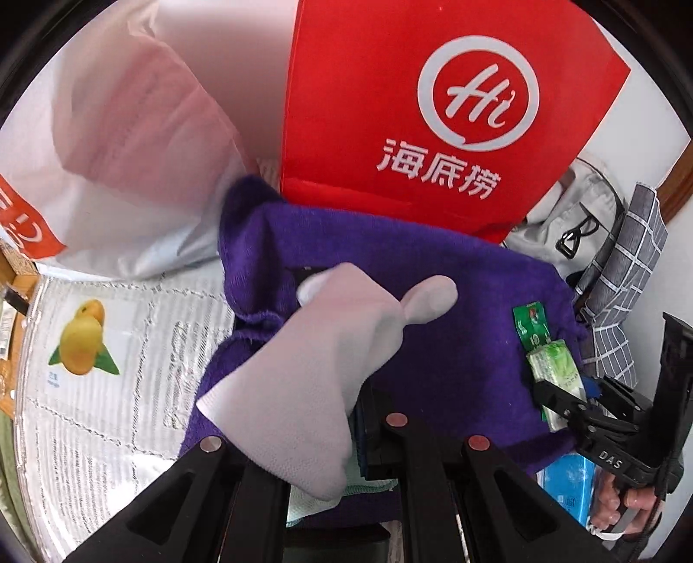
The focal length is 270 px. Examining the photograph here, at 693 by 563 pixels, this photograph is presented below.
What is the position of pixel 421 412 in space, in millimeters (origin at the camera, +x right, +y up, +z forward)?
(57, -80, 174)

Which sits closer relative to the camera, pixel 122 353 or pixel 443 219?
pixel 122 353

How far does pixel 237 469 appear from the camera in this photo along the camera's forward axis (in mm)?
64

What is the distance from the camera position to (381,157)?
160mm

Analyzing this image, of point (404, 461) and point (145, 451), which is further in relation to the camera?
point (145, 451)

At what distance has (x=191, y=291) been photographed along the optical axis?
0.179 meters

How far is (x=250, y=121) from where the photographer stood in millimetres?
185

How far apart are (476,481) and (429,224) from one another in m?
0.203

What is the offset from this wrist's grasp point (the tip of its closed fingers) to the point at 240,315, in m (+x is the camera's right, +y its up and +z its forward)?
(-0.057, 0.026, 0.012)

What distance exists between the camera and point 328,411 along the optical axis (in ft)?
0.263

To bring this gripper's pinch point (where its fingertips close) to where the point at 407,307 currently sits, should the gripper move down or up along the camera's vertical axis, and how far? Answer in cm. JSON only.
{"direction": "up", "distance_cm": 3.2}

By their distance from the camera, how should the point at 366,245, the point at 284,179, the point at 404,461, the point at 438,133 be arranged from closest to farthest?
the point at 404,461, the point at 438,133, the point at 284,179, the point at 366,245

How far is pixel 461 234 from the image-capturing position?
21.9cm

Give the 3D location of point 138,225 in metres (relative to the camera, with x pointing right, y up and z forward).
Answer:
(-0.117, 0.044, 0.116)

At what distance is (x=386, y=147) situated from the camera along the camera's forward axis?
15.2 centimetres

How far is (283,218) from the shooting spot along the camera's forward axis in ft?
0.612

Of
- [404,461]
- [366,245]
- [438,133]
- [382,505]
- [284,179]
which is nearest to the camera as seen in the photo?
[404,461]

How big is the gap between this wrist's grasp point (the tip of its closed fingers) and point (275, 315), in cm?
4.8

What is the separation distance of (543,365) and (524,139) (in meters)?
0.186

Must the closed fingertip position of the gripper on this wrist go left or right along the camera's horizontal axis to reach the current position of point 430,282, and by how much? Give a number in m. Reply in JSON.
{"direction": "right", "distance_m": 0.046}

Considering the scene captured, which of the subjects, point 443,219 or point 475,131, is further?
point 443,219

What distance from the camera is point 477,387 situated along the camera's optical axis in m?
0.193

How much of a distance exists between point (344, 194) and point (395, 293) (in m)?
0.088

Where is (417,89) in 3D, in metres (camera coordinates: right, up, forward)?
(0.043, 0.120, 0.112)

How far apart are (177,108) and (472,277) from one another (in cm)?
26.9

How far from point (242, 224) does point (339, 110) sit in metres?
0.103

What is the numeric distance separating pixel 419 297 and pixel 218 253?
150mm
